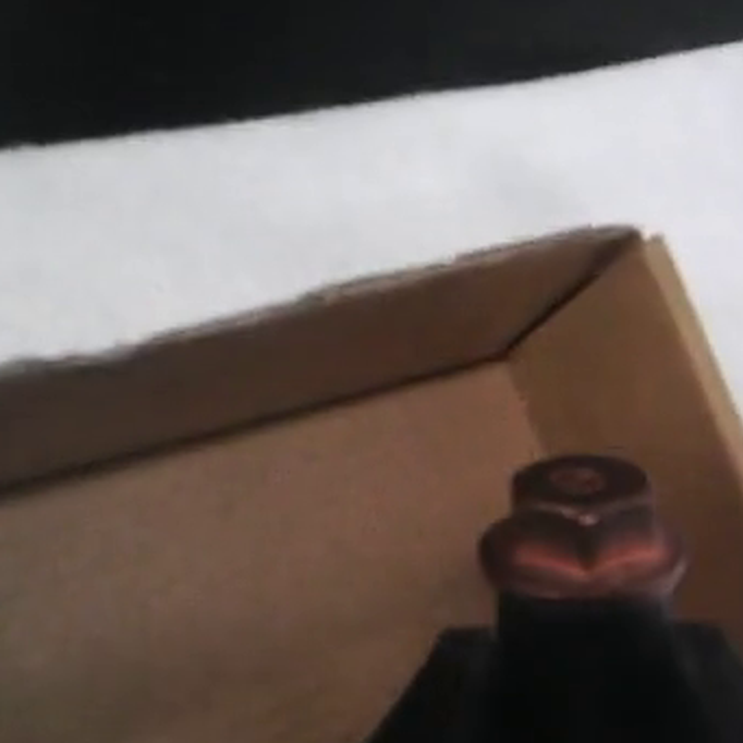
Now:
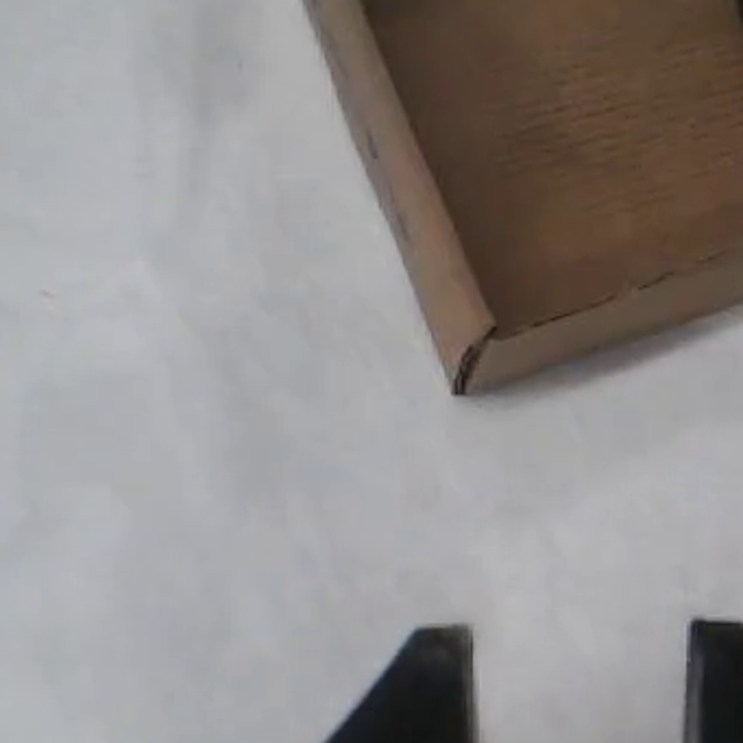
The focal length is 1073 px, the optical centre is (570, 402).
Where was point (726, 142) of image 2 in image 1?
out of view
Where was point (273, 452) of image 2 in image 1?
out of view
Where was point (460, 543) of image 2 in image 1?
out of view
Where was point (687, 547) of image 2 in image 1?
out of view
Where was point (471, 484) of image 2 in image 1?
out of view
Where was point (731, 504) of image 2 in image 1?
out of view
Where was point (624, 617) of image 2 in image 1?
out of view
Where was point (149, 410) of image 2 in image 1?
out of view
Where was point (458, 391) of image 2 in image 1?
out of view
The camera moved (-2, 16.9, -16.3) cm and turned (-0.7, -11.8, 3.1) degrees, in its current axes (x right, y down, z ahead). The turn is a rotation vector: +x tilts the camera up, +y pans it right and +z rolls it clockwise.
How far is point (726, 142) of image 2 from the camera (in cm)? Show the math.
In image 1: out of view, so can't triangulate
Depth by eye ≈ 30.5 cm
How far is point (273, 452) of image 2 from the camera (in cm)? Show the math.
In image 1: out of view, so can't triangulate
Depth by eye ≈ 26.4 cm
